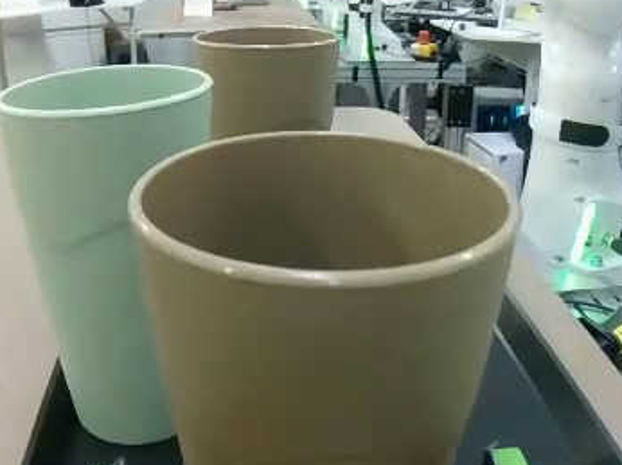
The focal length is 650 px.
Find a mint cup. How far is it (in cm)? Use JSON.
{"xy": [105, 275], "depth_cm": 23.7}
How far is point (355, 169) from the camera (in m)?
0.182
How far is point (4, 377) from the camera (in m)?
0.334
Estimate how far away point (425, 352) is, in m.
0.118
